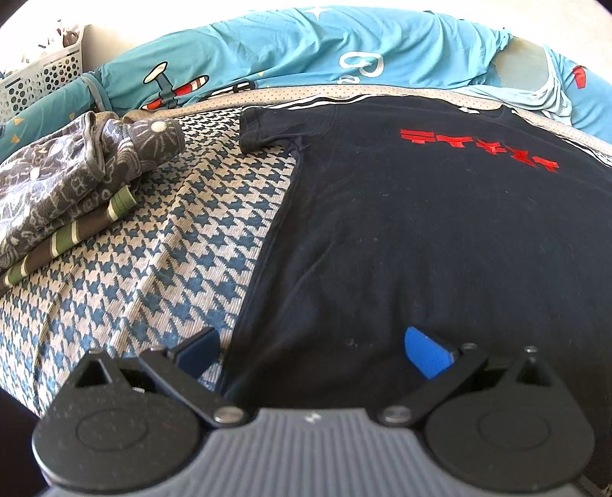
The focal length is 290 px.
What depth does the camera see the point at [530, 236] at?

179 mm

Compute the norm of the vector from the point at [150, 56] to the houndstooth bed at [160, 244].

495 mm

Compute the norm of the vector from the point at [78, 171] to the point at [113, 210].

54 mm

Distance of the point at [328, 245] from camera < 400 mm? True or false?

true

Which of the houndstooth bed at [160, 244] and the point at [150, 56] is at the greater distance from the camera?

the point at [150, 56]

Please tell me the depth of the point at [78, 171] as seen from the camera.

179 mm

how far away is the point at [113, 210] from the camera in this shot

218 mm

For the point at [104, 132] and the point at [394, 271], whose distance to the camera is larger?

the point at [104, 132]

